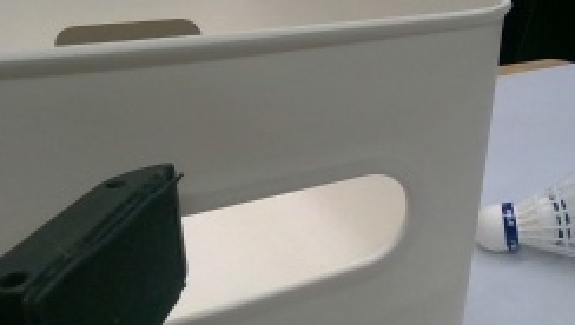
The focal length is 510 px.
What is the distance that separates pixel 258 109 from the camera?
0.106 m

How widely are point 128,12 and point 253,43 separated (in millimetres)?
255

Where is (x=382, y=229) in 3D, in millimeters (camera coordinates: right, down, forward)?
(47, 33, 245)

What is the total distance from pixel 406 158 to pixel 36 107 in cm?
7.8

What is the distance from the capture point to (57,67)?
9.0 cm

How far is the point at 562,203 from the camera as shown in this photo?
0.255 metres

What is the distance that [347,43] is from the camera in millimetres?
106

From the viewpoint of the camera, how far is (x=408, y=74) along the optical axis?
11.5cm

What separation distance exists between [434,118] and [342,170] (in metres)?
0.027

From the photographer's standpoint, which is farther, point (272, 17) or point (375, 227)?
point (272, 17)

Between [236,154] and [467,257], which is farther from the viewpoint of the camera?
[467,257]

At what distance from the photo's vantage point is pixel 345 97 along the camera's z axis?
0.111 metres

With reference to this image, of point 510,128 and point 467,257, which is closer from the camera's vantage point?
point 467,257

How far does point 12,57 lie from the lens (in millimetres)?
88

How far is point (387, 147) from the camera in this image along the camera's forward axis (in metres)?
0.121

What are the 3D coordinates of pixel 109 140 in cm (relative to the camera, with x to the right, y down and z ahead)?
(-3.1, -0.4, 9.9)

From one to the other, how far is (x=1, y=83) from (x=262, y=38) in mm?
43

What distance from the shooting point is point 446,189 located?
0.136 m

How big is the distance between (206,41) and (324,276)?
0.066 m

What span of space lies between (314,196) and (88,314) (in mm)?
250

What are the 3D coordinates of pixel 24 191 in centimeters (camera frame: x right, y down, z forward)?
(-4.5, 0.5, 9.8)

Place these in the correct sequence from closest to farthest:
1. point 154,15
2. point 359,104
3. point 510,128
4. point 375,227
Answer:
point 359,104, point 375,227, point 154,15, point 510,128

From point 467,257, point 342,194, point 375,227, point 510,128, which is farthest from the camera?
point 510,128
